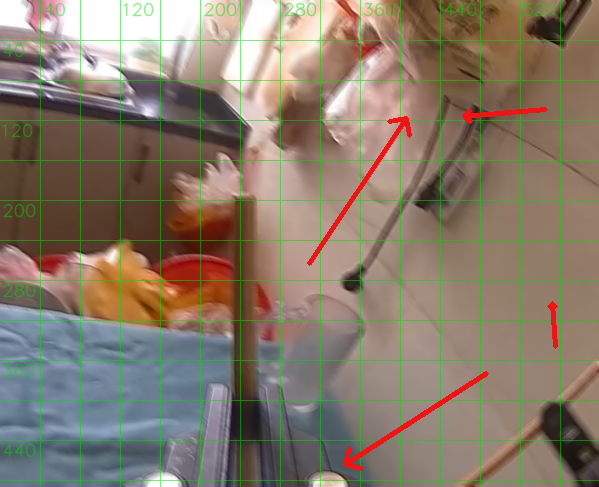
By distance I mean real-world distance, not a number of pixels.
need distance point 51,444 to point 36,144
Roughly 113.8 cm.
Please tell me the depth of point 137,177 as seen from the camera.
Roughly 136.9 cm.
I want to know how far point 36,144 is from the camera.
Roughly 117.9 cm.
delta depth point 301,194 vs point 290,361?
Roughly 50.5 cm.
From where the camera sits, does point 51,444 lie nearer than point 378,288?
Yes.
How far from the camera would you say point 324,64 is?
Roughly 89.5 cm.
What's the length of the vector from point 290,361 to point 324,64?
Roughly 64.8 cm.
